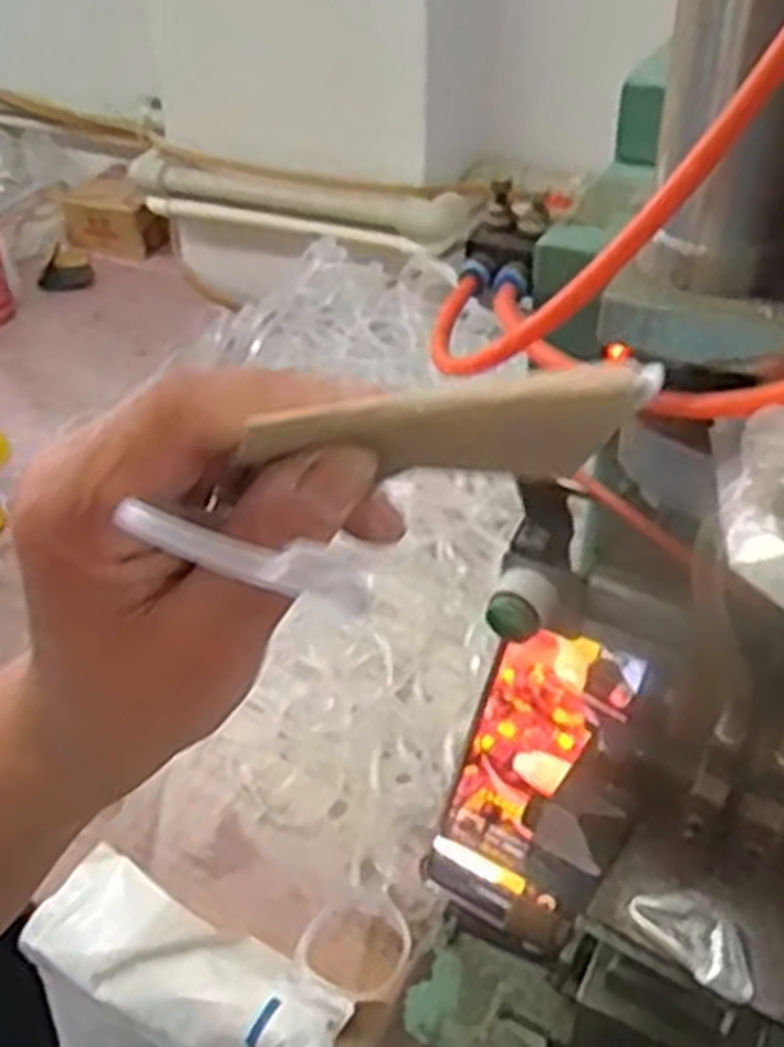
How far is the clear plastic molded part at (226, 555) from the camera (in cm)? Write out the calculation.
Edge pixels: (114, 525), (371, 576)
Physical span: about 4.4 cm
Span in the image = sqrt((371 - 114)^2 + (576 - 525)^2) = 262 px
Focal length: about 1100 px
Depth = focal length * physical span / span in the image = 1100 * 4.4 / 262 = 18.5 cm
